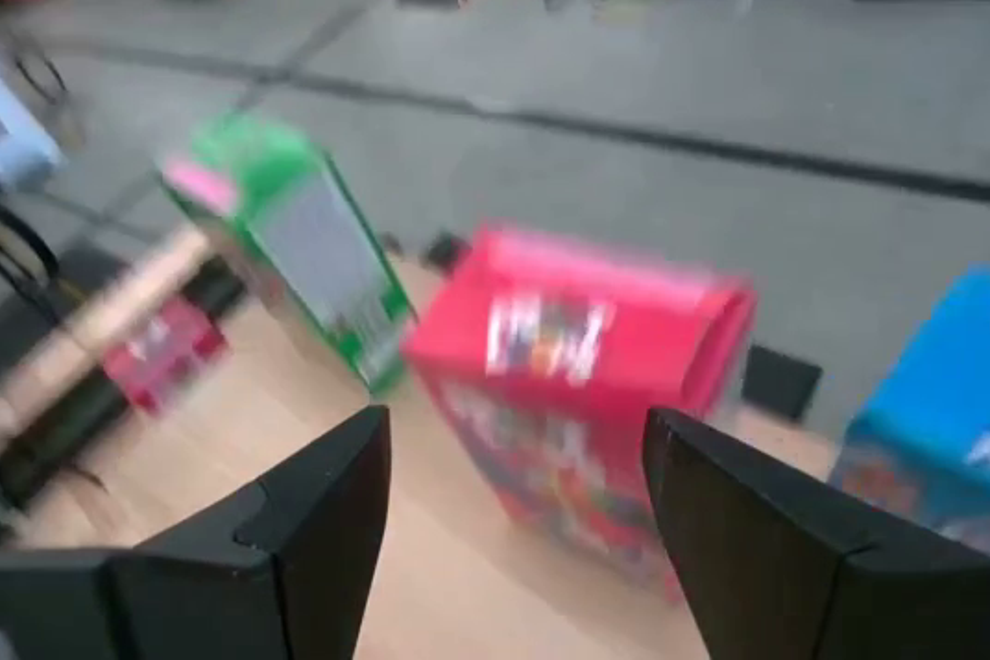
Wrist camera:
Relative to the gripper, how far over to the left or right is the blue box located at (972, 424)?
For the blue box located at (972, 424): 7.5 cm to the right.
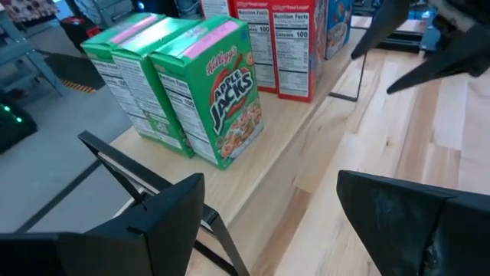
Relative to the gripper, how far over to the left or right is the green boxes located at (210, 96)?
For the green boxes: 4.1 cm to the left.
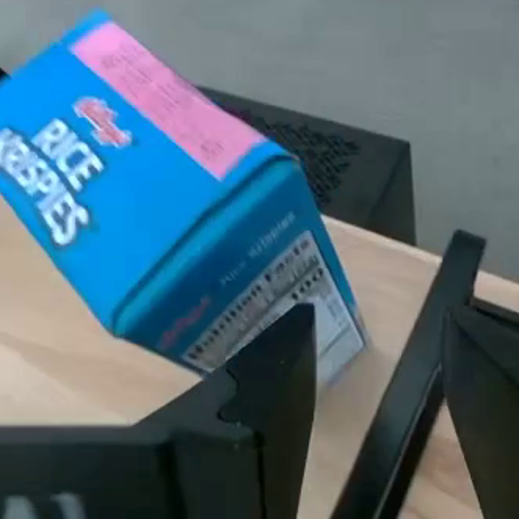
Relative to the gripper, how far over to the left or right is the blue box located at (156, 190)?
For the blue box: 4.3 cm to the left.
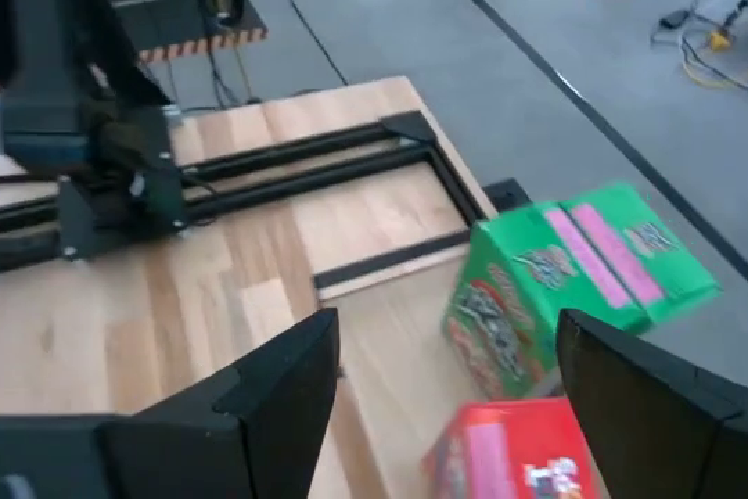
Relative to the gripper, how far over to the left or right is the red box located at (514, 451)?
For the red box located at (514, 451): 2.7 cm to the right.
